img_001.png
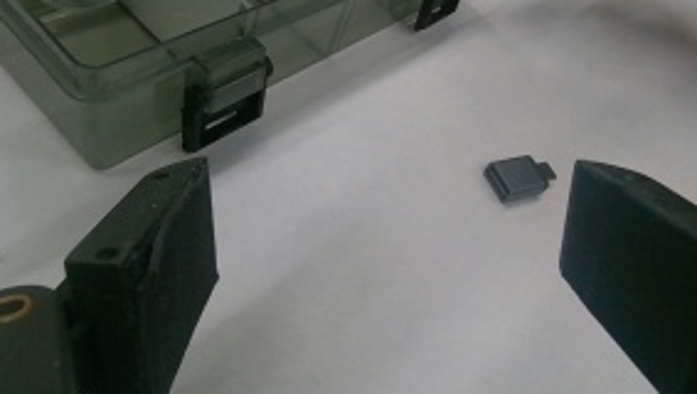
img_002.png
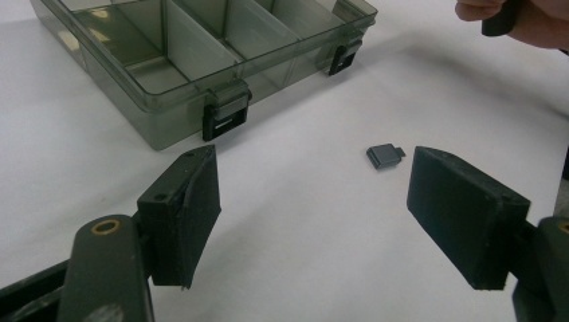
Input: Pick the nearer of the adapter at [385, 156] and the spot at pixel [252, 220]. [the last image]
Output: Out of the adapter at [385, 156] and the spot at pixel [252, 220], closest to the camera is the spot at pixel [252, 220].
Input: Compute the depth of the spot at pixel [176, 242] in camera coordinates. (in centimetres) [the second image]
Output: Looking through the camera, the spot at pixel [176, 242] is about 6.5 centimeters away.
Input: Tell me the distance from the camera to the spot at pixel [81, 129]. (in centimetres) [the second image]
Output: Seen from the camera, the spot at pixel [81, 129] lies at a depth of 14.5 centimeters.
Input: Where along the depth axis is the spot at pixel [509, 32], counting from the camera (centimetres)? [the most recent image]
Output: By my estimate, the spot at pixel [509, 32] is 27.1 centimeters from the camera.
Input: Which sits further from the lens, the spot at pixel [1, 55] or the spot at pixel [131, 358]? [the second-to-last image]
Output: Seen from the camera, of the spot at pixel [131, 358] and the spot at pixel [1, 55] the further one is the spot at pixel [1, 55].
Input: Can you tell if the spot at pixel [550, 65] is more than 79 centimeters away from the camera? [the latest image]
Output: No
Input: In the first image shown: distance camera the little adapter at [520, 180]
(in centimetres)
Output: The little adapter at [520, 180] lies at roughly 18.9 centimeters from the camera.
